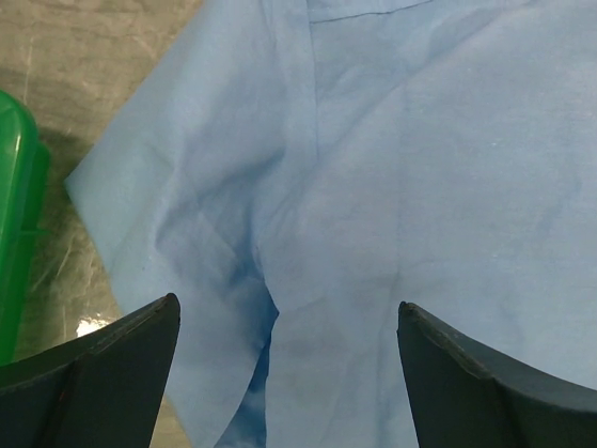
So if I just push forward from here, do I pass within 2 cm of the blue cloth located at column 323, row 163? no
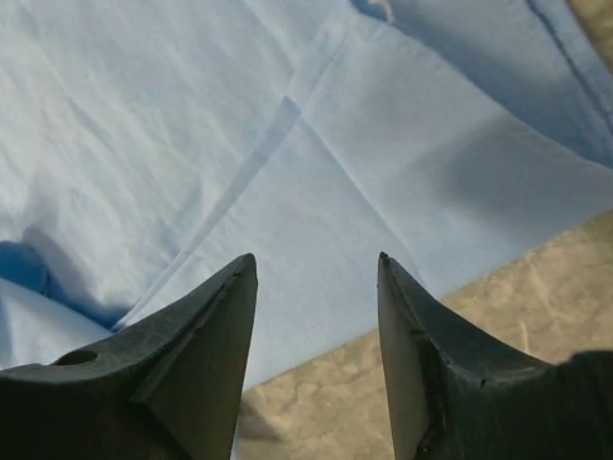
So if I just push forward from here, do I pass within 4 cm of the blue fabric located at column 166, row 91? no
